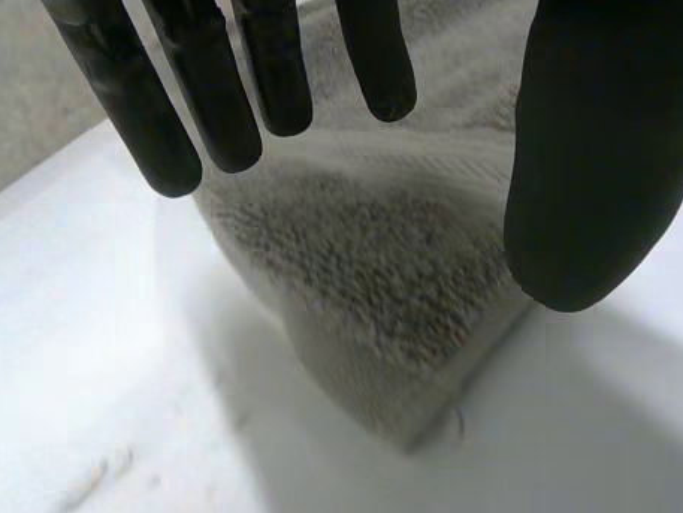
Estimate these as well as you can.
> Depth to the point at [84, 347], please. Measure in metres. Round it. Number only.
0.25
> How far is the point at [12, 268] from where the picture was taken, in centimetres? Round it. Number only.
38
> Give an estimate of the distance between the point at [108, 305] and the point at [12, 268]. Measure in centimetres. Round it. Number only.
16
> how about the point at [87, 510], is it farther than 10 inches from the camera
no
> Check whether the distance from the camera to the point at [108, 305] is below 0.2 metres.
no
